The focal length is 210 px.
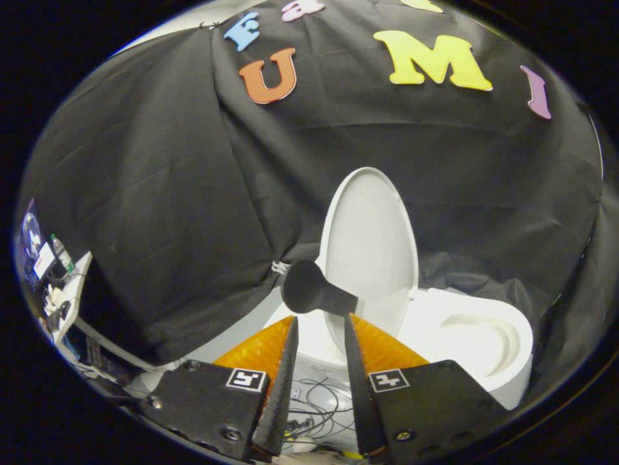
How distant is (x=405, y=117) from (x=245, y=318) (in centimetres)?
133.5

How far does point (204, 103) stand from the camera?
0.759m

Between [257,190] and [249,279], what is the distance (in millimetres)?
603

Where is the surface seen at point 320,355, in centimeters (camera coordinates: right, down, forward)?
(1.2, 21.4, 26.3)

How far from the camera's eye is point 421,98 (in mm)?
521

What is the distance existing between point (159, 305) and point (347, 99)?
1.472 meters

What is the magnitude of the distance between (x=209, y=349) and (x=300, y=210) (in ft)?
3.416

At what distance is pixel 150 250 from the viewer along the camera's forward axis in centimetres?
80.1

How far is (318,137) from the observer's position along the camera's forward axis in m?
0.844

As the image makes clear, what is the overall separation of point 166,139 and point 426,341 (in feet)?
4.248

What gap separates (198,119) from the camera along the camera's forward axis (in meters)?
0.781

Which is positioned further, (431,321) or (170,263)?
(170,263)

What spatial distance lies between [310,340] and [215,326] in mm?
954

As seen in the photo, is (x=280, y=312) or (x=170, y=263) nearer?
(x=280, y=312)

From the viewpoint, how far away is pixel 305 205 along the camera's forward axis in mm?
1150

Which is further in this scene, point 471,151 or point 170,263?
point 170,263

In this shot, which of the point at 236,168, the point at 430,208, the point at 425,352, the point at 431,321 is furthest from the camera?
the point at 236,168

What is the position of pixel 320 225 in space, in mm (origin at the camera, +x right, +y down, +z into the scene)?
(64, -45, 1197)

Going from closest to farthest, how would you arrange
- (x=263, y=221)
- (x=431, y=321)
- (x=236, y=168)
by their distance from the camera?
(x=431, y=321) < (x=236, y=168) < (x=263, y=221)

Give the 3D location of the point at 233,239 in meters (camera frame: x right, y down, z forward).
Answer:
(-0.425, 0.042, 1.112)

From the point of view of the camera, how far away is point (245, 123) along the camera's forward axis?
2.910 feet

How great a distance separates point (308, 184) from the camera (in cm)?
104.5

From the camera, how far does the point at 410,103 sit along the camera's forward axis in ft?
1.829
